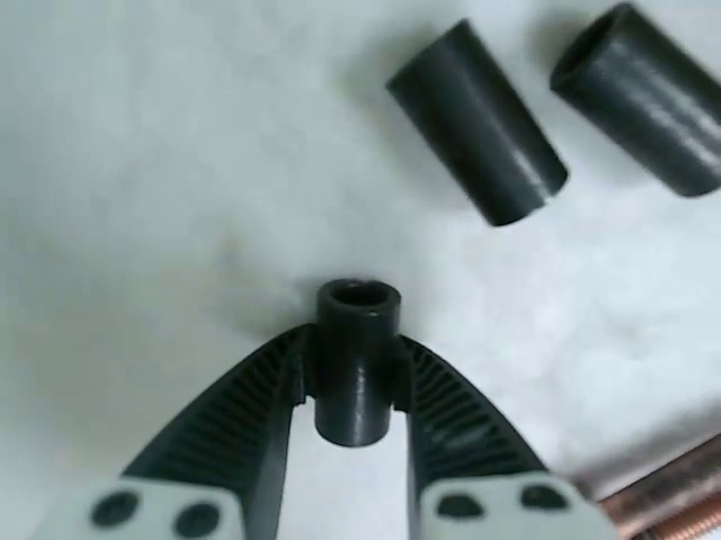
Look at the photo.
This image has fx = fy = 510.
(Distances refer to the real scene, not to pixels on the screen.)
the spot at pixel <675, 205> → the spot at pixel <311, 47> length ... 0.076 meters
distance the spot at pixel <199, 468> to the spot at pixel <127, 137> ... 0.063 meters
the spot at pixel <108, 374> distance to camera ... 0.120 meters
d(the spot at pixel <108, 374>, the spot at pixel <545, 421>) ... 0.103 meters
the spot at pixel <675, 205> distance from lens ... 0.100 meters
